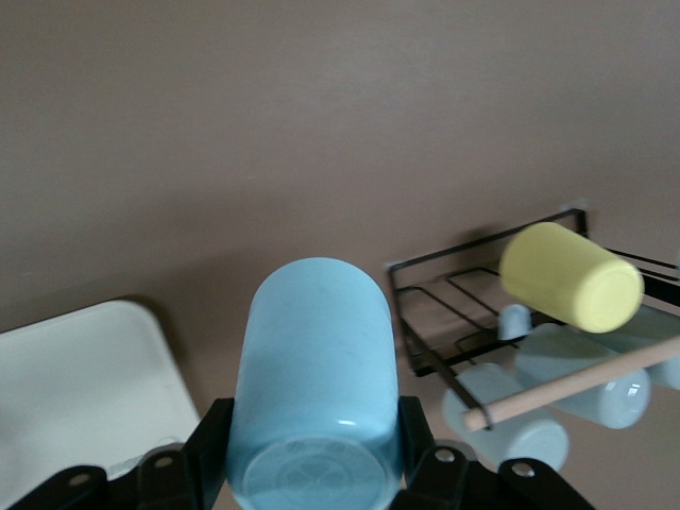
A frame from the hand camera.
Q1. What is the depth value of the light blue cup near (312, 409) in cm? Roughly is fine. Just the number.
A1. 12

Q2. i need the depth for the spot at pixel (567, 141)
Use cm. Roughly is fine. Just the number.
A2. 44

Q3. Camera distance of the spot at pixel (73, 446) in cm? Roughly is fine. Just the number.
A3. 40

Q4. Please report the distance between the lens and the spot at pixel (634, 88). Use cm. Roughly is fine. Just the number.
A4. 44

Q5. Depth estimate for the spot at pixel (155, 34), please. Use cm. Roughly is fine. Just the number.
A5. 33

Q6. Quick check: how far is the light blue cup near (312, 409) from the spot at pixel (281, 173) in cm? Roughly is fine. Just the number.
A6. 30

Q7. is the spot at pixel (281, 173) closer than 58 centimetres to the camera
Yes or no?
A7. yes

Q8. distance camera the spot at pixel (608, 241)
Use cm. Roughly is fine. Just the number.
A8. 48

